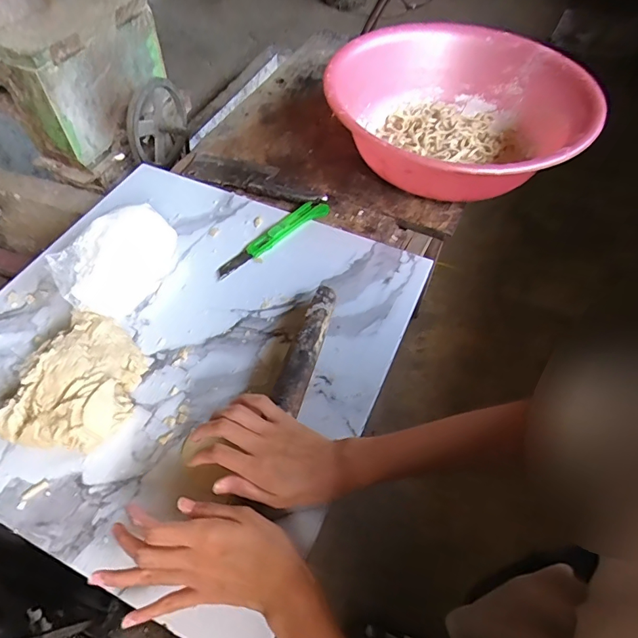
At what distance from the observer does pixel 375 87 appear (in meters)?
0.854

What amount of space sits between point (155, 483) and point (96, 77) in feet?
2.912

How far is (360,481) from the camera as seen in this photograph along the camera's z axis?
38.0 cm

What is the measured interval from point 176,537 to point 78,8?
1070 millimetres

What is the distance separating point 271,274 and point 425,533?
0.951m

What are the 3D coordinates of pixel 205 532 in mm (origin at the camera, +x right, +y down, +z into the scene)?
(-91, 171, 345)

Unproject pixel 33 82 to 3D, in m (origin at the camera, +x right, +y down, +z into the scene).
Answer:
(-0.540, -0.448, 0.820)

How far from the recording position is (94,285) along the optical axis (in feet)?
1.686

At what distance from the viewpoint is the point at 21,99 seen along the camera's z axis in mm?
863

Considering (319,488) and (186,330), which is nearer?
(319,488)

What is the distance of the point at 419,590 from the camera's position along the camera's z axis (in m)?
1.184

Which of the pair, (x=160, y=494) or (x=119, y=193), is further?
(x=119, y=193)

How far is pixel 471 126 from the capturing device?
2.548 feet

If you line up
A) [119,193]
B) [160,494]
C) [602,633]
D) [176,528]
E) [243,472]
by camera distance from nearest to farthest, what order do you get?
[602,633] → [176,528] → [243,472] → [160,494] → [119,193]

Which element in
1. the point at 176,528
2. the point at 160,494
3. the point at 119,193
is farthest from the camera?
the point at 119,193

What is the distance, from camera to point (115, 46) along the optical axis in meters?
0.947

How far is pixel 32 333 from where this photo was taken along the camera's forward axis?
525 mm

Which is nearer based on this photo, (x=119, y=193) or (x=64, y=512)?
(x=64, y=512)

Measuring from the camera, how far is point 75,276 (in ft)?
1.700

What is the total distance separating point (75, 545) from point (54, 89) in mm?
833

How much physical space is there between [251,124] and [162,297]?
16.07 inches

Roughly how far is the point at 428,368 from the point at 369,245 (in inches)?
39.66

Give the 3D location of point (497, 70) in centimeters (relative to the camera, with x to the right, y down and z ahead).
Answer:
(33.2, -46.1, 80.2)
